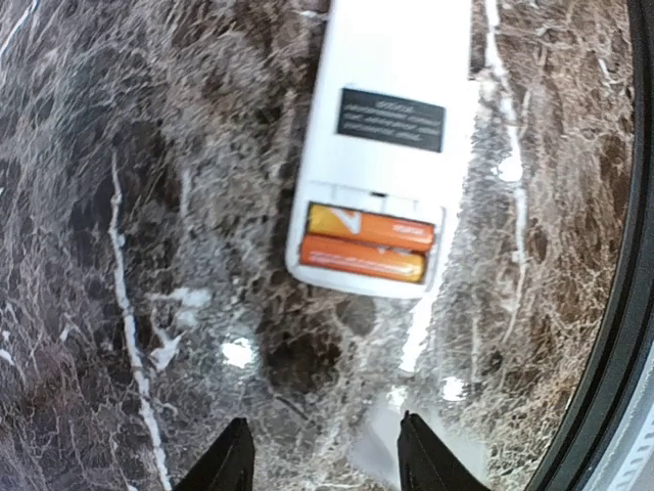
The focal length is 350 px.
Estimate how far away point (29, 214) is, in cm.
12.8
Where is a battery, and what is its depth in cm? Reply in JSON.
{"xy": [328, 220], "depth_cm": 11.6}
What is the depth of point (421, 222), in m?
0.12
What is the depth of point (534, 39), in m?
0.12
